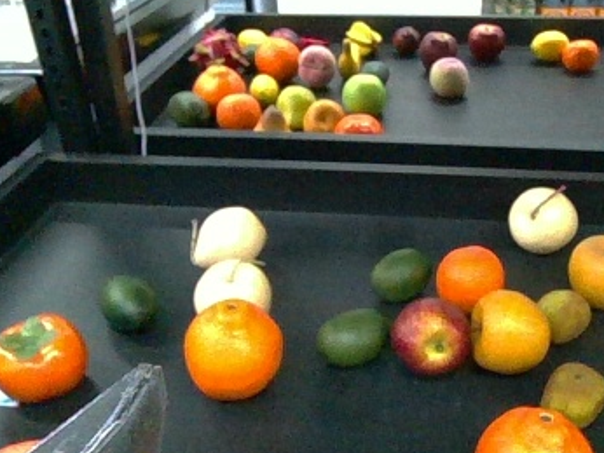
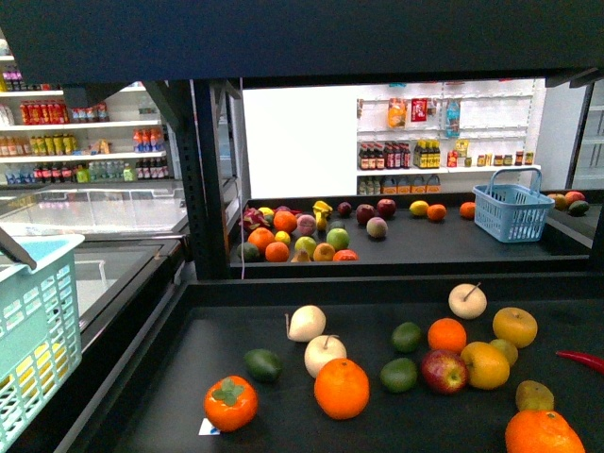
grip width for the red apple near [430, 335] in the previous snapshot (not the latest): 7.9 cm
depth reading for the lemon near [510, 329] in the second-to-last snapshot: 70.7 cm
